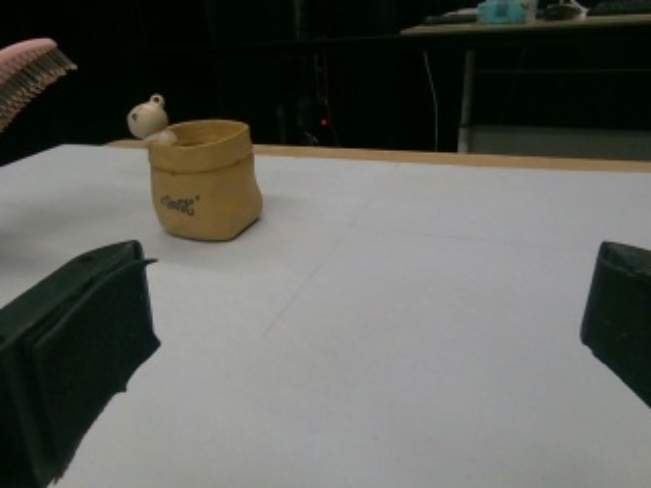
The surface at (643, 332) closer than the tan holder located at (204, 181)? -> yes
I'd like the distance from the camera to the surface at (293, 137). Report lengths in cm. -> approximately 200.9 centimeters
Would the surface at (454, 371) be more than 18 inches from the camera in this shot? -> no
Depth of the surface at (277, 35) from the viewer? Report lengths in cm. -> approximately 181.3 centimeters
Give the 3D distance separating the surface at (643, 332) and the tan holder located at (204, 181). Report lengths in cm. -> approximately 28.2 centimeters
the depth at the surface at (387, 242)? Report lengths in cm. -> approximately 31.6 centimeters
